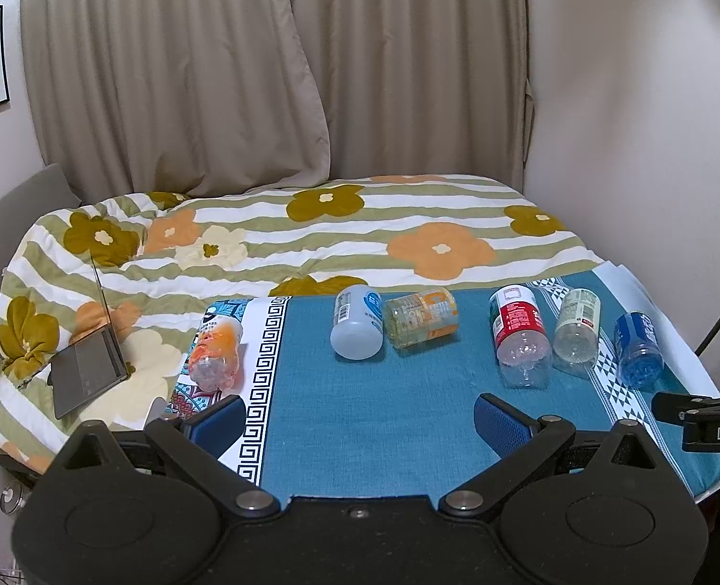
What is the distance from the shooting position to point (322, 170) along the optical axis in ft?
4.333

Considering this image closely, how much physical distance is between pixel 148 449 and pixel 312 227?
103.7 centimetres

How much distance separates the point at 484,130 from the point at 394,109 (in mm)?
426

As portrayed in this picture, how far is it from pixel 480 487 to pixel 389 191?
122.3cm

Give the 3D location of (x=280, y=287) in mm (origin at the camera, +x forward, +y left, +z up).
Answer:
(871, 197, 13)

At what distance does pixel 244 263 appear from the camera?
97.9 cm

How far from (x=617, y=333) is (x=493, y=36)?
139.7 cm

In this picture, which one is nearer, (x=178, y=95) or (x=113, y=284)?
(x=113, y=284)

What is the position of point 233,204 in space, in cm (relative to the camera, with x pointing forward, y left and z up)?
(123.0, 46.5, 33.0)

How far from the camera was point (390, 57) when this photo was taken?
1.213 metres

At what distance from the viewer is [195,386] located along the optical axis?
0.393 metres

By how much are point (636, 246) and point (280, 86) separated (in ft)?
4.426

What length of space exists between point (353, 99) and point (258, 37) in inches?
18.74

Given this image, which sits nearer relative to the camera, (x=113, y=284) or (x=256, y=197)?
(x=113, y=284)

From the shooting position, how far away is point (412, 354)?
425mm

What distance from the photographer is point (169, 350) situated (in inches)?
27.93

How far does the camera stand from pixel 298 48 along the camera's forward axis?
1.055 metres

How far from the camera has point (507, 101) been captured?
132.4 centimetres

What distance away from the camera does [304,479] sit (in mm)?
303

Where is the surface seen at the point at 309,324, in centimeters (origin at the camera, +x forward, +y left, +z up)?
(47.7, 6.8, -4.3)

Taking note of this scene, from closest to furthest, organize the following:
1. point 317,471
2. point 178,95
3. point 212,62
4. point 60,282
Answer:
point 317,471
point 60,282
point 212,62
point 178,95

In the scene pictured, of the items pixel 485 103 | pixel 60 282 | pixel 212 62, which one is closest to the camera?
pixel 60 282

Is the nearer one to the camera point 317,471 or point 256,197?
point 317,471
